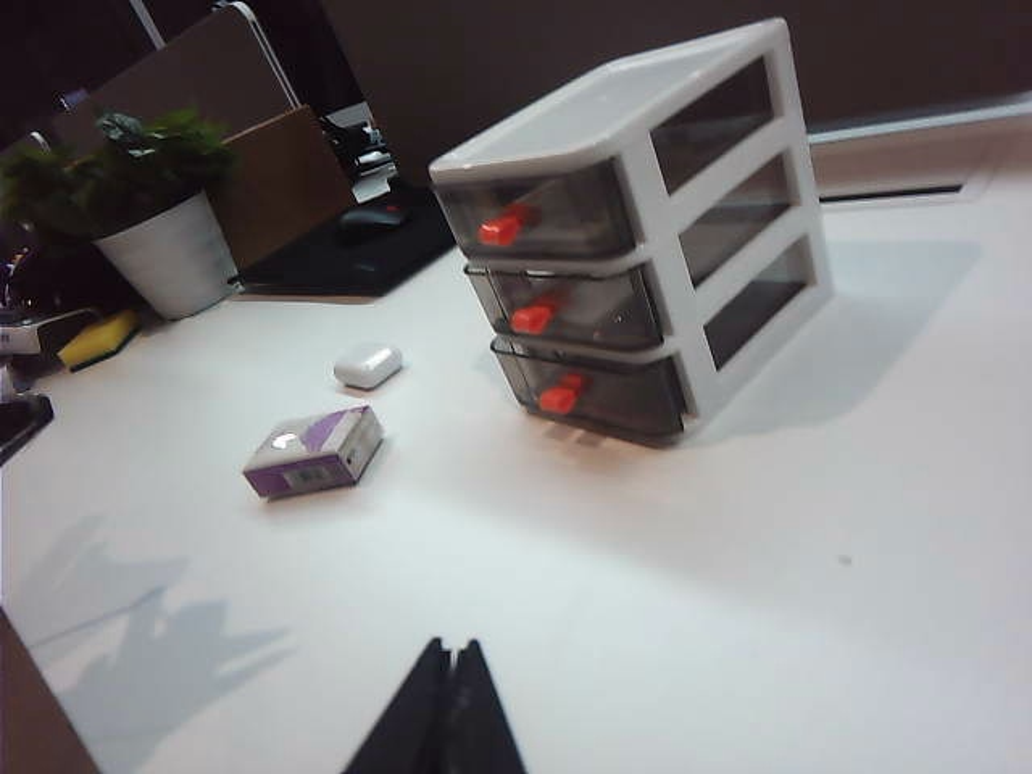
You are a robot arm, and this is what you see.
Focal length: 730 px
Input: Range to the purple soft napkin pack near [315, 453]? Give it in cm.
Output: About 45.9 cm.
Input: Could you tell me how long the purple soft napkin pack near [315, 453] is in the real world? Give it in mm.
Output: About 91 mm.
